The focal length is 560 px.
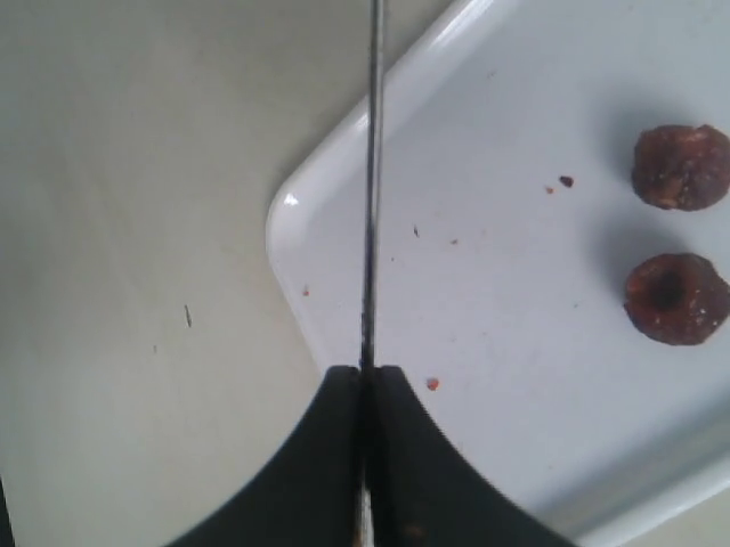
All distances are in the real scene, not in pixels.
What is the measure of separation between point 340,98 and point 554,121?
0.111 metres

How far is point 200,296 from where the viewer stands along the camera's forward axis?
31.2 centimetres

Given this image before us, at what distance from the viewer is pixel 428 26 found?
0.255 meters

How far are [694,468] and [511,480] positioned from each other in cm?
5.8

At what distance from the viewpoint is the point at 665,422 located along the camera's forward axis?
172 mm

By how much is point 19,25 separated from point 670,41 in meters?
0.578

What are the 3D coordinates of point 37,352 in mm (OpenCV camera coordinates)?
(-233, 72, 405)

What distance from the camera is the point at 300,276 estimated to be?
266mm

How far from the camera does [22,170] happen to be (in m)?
0.477

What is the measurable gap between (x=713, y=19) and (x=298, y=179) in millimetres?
174

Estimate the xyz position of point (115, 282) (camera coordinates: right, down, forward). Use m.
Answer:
(-0.159, 0.020, 0.363)

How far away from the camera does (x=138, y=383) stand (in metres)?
0.330

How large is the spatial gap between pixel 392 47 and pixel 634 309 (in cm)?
16.3

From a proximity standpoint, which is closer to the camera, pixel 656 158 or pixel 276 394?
pixel 656 158

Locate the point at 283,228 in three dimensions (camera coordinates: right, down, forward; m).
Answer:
(-0.039, -0.011, 0.275)

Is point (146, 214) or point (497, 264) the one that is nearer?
point (497, 264)

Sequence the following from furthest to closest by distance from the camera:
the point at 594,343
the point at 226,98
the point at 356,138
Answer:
1. the point at 226,98
2. the point at 356,138
3. the point at 594,343

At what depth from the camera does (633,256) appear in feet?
0.608

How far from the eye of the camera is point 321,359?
249mm

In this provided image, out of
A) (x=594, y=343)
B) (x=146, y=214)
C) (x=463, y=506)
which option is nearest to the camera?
(x=463, y=506)

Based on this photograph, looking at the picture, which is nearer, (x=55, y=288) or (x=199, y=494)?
(x=199, y=494)

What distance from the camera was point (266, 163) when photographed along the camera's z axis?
302 millimetres

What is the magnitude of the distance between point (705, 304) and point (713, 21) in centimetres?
9.6
